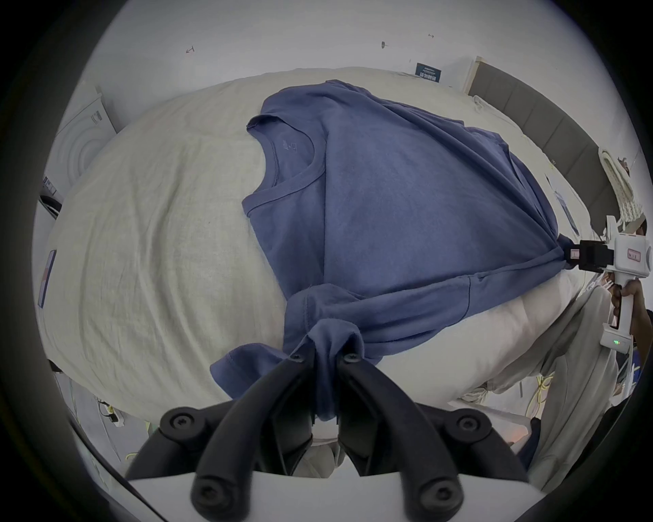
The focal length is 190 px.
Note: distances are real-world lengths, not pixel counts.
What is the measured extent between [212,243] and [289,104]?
29.1 cm

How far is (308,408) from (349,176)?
7.83 inches

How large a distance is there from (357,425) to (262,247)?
142 mm

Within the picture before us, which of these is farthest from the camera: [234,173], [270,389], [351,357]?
[234,173]

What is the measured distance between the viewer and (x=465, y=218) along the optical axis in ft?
0.60

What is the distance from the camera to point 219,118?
0.28 metres

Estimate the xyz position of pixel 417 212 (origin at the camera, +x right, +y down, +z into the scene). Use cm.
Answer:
(9.2, -4.9, 17.8)

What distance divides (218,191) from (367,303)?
0.637 feet

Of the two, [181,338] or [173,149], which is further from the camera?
[173,149]

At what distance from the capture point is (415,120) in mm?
271

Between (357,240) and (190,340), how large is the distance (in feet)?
0.53

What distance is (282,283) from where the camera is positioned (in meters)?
0.14

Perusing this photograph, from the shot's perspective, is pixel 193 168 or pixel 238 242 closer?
pixel 238 242

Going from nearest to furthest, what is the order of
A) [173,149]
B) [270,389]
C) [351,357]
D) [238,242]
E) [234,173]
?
[270,389], [351,357], [238,242], [234,173], [173,149]

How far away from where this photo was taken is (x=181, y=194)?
0.19 metres

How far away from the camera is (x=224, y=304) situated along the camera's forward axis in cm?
13.5

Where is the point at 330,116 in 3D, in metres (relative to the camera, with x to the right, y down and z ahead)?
(0.005, -0.227, 0.246)

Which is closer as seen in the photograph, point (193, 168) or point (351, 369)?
point (351, 369)

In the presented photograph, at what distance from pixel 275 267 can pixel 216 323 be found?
65 millimetres

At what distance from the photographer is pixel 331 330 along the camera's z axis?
0.333 feet

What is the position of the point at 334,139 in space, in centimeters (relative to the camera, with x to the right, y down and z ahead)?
(0.9, -16.2, 22.2)

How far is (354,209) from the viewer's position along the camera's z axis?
0.17 metres

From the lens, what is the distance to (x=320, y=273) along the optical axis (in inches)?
5.95
